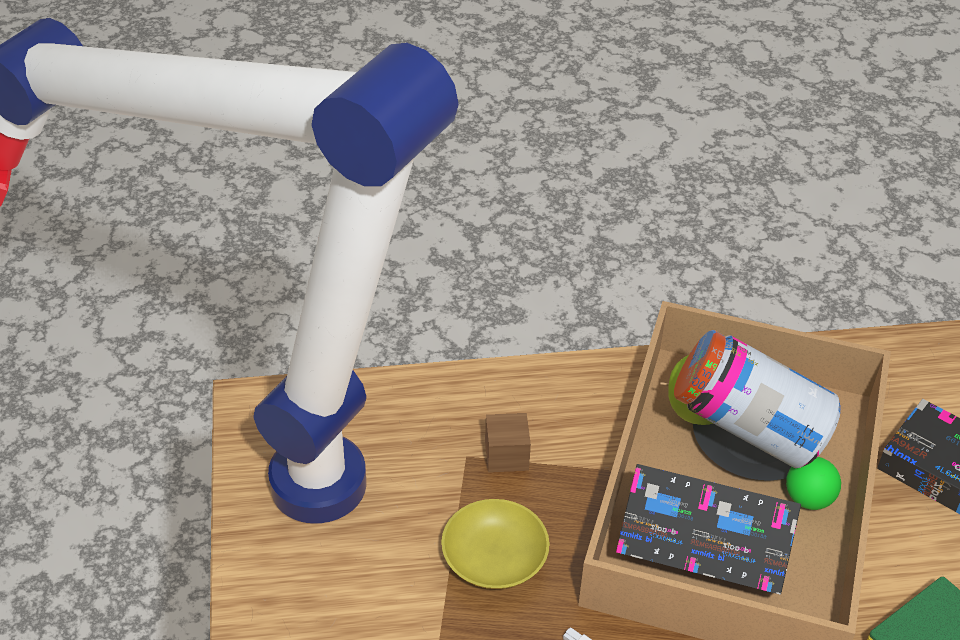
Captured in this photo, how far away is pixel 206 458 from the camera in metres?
2.63

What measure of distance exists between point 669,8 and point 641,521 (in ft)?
8.70

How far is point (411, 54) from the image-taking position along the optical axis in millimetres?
1044

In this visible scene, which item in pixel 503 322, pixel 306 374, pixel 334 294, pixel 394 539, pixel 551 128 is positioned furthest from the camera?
pixel 551 128

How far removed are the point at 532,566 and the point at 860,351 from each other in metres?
0.45

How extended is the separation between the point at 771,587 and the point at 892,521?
0.21 metres

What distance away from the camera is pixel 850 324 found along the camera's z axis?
2917 mm

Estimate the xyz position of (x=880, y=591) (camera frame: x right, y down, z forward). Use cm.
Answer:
(40.9, 27.7, 139.7)

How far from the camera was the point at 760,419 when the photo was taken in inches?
54.70

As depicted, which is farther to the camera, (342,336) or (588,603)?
(588,603)

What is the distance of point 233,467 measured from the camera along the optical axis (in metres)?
1.49

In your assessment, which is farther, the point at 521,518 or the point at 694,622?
the point at 521,518

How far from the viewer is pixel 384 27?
12.048 feet

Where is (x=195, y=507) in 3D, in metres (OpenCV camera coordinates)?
(-0.529, 0.349, 2.546)

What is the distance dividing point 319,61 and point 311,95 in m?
2.55

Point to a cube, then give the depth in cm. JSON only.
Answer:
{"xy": [507, 442], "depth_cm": 146.7}

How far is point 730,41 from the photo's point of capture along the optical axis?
11.999 feet

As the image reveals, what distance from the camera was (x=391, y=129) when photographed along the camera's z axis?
100.4cm

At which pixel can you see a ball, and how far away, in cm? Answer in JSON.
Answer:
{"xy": [814, 484], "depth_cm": 142.5}
